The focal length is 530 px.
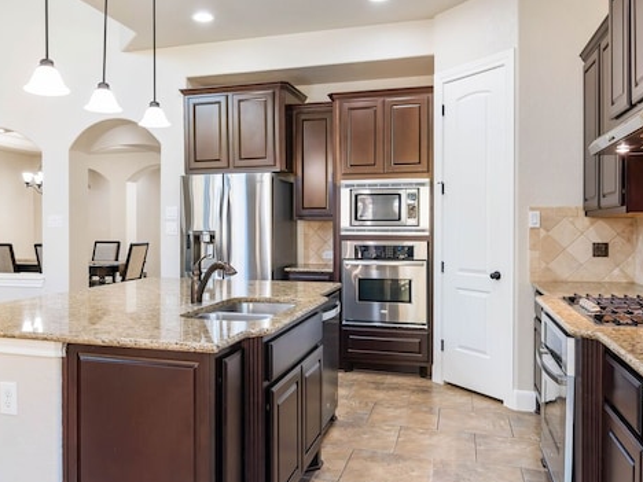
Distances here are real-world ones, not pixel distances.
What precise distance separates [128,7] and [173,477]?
373cm

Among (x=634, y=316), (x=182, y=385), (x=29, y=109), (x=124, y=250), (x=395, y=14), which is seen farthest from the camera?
(x=124, y=250)

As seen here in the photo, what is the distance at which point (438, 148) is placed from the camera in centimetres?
441

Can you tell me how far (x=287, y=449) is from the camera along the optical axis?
88.5 inches

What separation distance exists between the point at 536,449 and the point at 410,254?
6.19ft

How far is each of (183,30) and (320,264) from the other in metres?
2.51

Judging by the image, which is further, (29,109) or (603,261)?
(29,109)

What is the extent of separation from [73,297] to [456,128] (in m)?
3.05

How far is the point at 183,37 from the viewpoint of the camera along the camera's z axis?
192 inches

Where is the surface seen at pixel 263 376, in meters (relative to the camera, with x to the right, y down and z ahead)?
(-0.22, 0.51, 2.00)

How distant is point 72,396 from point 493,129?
331 centimetres

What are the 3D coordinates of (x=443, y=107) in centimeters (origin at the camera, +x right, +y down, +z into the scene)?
(97, -107, 437)

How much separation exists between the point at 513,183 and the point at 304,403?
2301mm

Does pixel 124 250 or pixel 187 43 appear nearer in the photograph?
pixel 187 43

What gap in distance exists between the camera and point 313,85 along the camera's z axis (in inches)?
216

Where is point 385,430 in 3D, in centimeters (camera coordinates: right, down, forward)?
(40, 120, 343)

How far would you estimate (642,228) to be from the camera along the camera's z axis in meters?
3.52

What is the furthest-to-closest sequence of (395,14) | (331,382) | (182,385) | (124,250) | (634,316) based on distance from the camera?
(124,250)
(395,14)
(331,382)
(634,316)
(182,385)

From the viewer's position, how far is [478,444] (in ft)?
10.6

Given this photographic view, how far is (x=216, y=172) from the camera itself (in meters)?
4.93

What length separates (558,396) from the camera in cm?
232

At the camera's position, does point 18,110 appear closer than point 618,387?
No

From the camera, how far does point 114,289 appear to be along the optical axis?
3.07 metres
